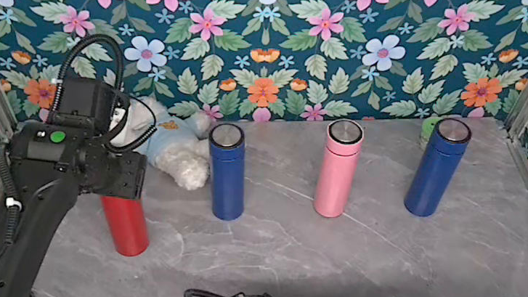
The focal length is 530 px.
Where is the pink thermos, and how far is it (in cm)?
(338, 164), 95.0 cm
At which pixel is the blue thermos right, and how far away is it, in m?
(439, 164), 0.977 m
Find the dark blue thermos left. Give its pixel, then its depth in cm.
(227, 164), 94.8 cm
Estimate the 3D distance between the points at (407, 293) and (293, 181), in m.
0.320
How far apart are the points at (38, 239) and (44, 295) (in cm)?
49.9
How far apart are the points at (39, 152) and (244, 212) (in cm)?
57.3
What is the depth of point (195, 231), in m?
1.046
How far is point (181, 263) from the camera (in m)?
1.004
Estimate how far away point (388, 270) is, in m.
0.991
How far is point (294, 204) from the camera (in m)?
1.088
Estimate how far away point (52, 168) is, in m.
0.541
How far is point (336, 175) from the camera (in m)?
0.983
